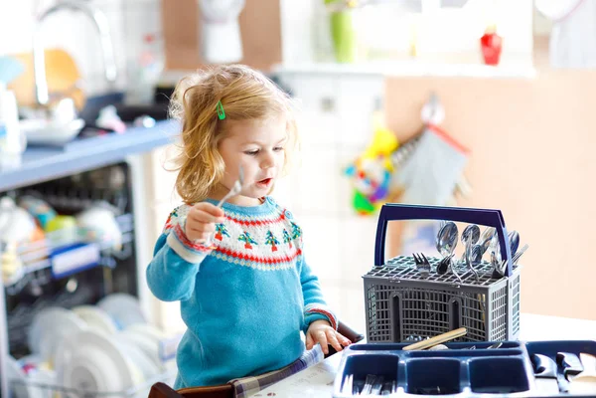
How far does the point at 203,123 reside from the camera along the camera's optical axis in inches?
56.7

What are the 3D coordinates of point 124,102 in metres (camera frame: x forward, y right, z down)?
(3.43, -0.67, -0.37)

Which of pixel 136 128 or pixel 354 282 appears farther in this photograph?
pixel 354 282

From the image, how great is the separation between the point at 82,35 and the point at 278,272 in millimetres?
2144

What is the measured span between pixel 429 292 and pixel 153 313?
1.92m

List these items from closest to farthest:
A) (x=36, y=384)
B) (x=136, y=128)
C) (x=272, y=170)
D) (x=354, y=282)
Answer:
(x=272, y=170) < (x=36, y=384) < (x=136, y=128) < (x=354, y=282)

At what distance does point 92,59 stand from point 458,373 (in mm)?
2559

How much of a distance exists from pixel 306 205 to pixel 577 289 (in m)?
1.11

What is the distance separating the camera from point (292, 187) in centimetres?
355

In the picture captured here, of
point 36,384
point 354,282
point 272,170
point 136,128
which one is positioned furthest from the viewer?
point 354,282

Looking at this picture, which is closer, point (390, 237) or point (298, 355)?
point (298, 355)

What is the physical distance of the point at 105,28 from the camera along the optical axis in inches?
113

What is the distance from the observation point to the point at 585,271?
9.65ft

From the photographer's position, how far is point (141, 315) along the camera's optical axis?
290cm

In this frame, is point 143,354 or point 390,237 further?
point 390,237

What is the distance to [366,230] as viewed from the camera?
3424mm

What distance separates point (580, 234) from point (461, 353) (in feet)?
6.21

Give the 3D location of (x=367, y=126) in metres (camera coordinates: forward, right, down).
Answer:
(3.32, 0.26, -0.27)

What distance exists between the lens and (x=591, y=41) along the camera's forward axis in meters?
2.63

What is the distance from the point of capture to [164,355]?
102 inches

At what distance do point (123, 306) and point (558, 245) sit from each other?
147 centimetres

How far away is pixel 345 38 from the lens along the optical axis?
3.34 m

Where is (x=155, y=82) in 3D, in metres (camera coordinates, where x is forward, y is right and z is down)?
(3.43, -0.55, -0.45)
